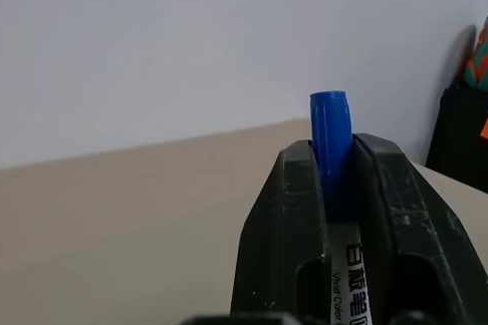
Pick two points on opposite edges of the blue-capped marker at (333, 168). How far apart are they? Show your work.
Actual size: about 3.1 cm
Opposite edges: (329, 91), (336, 219)
Apparent size = sqrt((336 - 329)^2 + (219 - 91)^2) = 128 px
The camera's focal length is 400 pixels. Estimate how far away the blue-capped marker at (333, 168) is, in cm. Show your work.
Depth = focal length * actual size / apparent size = 400 * 3.1 / 128 = 9.7 cm
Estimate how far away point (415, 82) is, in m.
1.06
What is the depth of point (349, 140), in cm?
9.5
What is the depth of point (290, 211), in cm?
6.7
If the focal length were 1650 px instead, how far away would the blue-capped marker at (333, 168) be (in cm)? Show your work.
Depth = focal length * actual size / apparent size = 1650 * 3.1 / 128 = 40.0 cm
